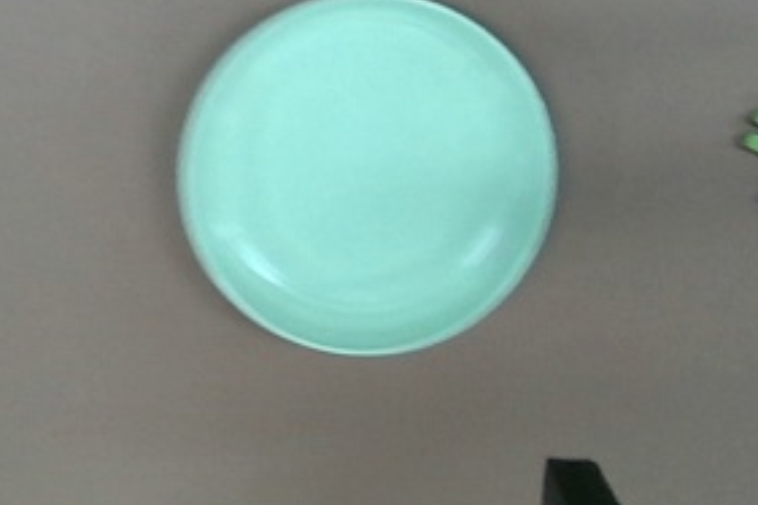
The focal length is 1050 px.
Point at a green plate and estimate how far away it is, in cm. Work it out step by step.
Position in the image: (365, 163)
Opposite edges: (179, 172), (557, 172)
Size in the image = 557 - 179 = 378 px
Actual size ≈ 20.3 cm
Distance from the camera = focal length × actual size / size in the image = 1050 × 20.3 / 378 = 56.4 cm
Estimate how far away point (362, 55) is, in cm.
57.0
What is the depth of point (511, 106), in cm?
56.6
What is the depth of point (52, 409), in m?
0.608
